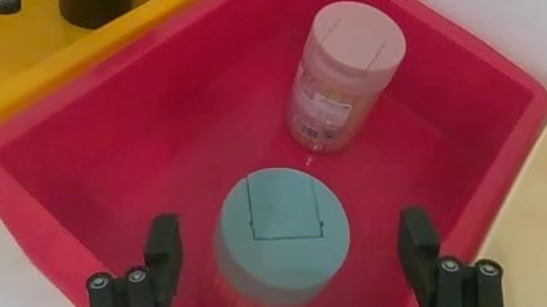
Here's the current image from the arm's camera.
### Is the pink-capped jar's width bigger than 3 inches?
No.

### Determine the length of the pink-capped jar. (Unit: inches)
Estimated 3.4 inches.

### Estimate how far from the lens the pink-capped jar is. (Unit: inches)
I'd say 10.2 inches.

